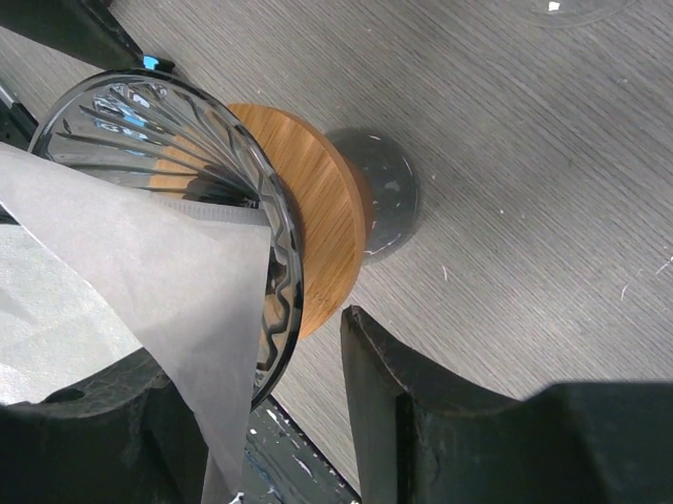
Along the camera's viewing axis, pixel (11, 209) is 10 centimeters out.
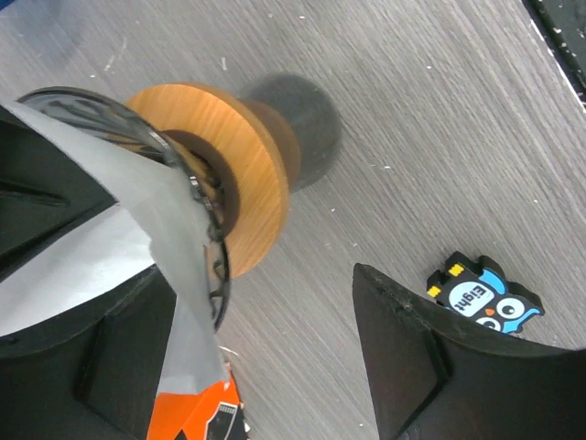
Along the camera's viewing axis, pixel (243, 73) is 31 centimeters out.
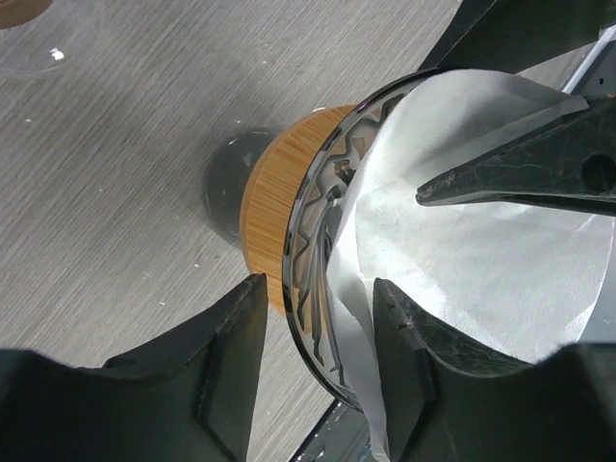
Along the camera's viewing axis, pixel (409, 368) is 8 centimeters out.
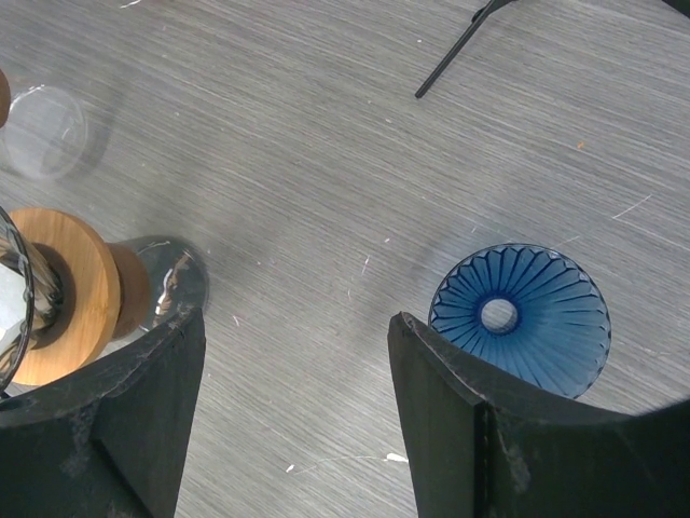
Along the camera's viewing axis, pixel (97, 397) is 7 centimeters out.
